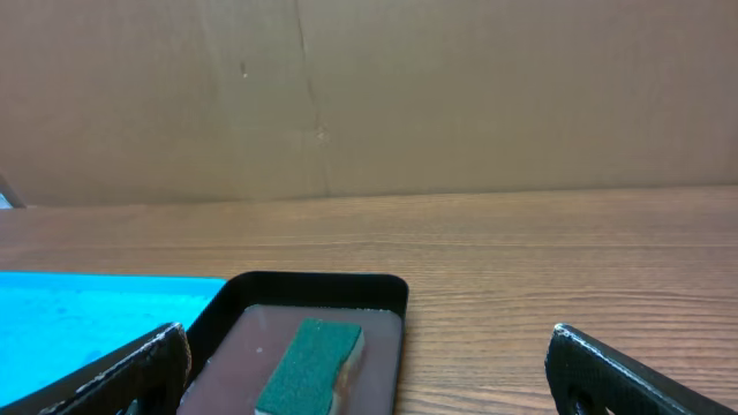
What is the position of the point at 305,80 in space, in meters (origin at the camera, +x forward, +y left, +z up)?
(0.569, 0.092, 0.192)

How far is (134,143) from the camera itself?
2.229 ft

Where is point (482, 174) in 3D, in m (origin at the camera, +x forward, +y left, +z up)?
(0.601, -0.188, 0.050)

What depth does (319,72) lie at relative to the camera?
0.56m

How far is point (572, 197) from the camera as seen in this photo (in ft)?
1.84

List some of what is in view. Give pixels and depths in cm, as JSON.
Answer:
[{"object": "dark tray", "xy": [369, 375], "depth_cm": 30.4}]

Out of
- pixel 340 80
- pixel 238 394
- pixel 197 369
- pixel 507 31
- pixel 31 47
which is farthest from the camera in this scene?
pixel 31 47

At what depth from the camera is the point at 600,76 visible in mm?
507

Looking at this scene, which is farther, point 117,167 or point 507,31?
point 117,167

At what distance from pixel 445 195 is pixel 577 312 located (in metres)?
0.30

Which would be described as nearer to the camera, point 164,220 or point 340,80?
point 340,80

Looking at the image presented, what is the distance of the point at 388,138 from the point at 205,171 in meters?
0.34

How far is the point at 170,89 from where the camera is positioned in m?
0.61

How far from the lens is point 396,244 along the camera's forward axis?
0.49m

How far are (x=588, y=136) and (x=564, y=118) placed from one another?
0.05 m

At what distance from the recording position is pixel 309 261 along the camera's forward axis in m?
0.48

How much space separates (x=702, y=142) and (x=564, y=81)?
0.22 m

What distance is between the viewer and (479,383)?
11.39 inches
